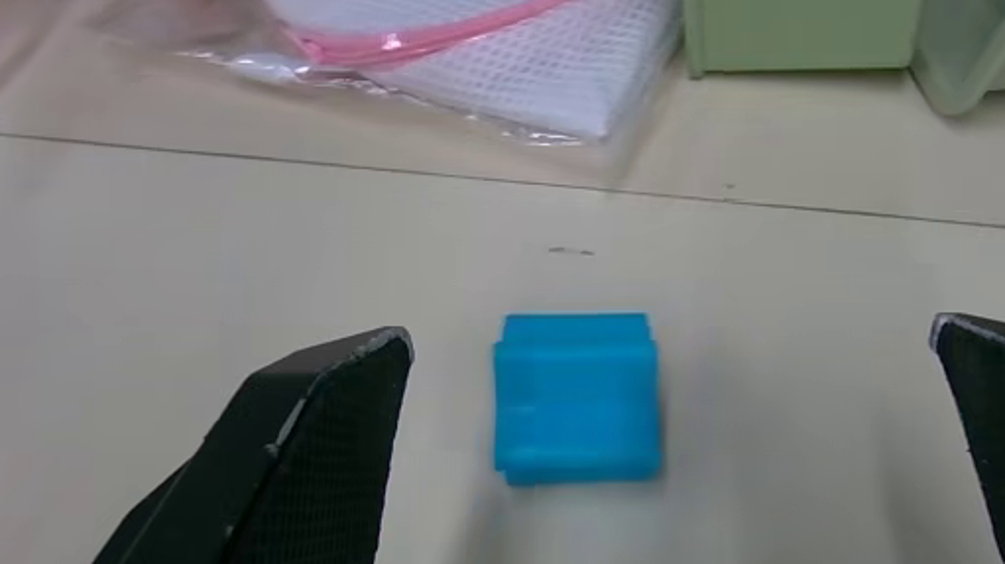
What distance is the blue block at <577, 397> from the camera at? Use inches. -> 5.8 in or so.
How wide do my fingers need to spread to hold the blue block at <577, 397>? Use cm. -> That'd be about 3.2 cm.
